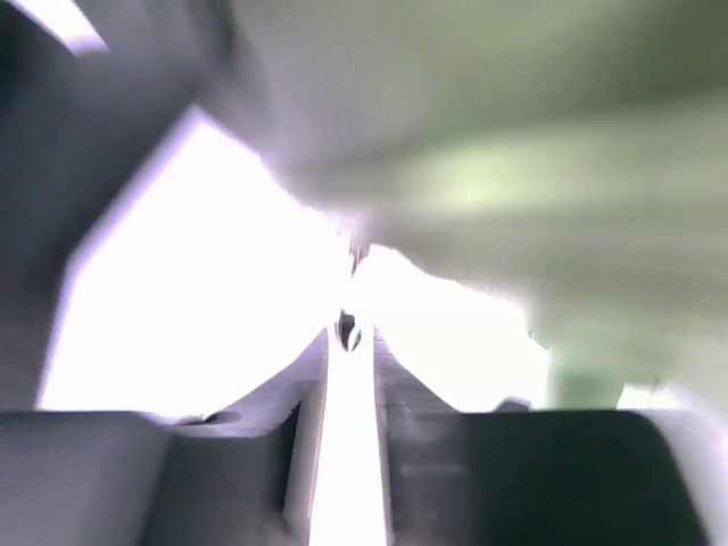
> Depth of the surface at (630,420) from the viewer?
3 cm
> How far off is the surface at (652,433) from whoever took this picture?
3 cm
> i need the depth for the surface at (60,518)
3 cm
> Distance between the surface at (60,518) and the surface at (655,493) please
4 cm
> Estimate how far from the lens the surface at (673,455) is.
3 cm
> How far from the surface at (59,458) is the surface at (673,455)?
4 cm
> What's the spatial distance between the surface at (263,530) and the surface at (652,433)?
6 cm
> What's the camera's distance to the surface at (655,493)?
3 cm
